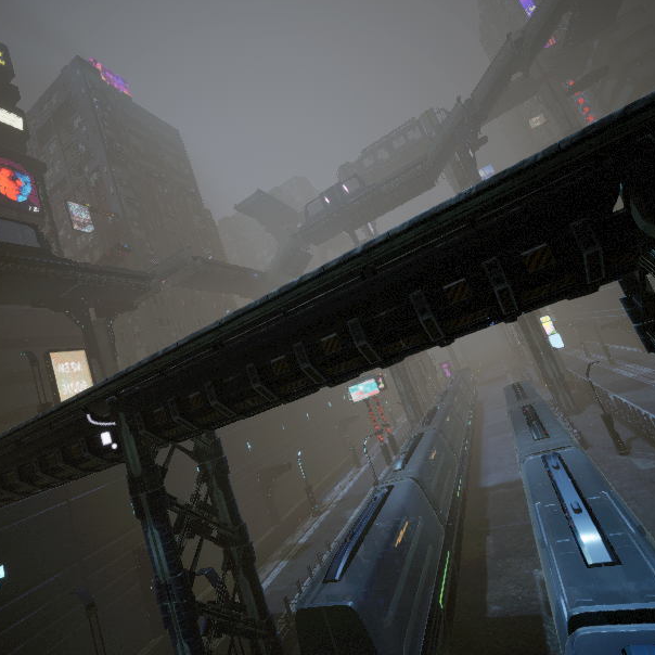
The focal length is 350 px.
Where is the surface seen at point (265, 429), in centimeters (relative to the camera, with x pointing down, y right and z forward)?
(1038, -631, 3551)

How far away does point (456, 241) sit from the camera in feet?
19.4

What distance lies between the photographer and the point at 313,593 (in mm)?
17458

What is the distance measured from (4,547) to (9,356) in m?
17.7

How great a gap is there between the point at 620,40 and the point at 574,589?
212 ft

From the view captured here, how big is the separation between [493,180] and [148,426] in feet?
32.1

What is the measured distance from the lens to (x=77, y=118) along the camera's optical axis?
46558 millimetres

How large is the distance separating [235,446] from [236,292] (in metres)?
23.4

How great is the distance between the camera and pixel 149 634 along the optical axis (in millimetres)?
20232

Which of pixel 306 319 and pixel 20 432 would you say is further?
pixel 20 432

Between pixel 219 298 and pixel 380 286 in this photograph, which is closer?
pixel 380 286

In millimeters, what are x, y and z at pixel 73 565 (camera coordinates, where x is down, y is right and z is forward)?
(12383, -13236, 18373)

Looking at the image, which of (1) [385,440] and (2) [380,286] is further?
(1) [385,440]

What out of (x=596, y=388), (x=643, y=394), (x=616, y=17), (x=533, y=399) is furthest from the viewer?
(x=616, y=17)

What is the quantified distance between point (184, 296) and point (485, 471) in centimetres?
4025

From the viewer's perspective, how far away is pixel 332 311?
696 centimetres

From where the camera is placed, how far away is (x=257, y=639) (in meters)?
11.6

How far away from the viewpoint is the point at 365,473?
3660 centimetres

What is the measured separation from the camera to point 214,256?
55634 millimetres

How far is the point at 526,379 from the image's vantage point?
5268 centimetres

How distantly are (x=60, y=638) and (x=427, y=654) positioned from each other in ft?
58.5

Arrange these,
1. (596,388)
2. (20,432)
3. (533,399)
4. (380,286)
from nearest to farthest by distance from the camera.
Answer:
(380,286)
(20,432)
(533,399)
(596,388)

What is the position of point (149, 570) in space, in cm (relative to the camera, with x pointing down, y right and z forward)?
(1402, -1027, 2028)
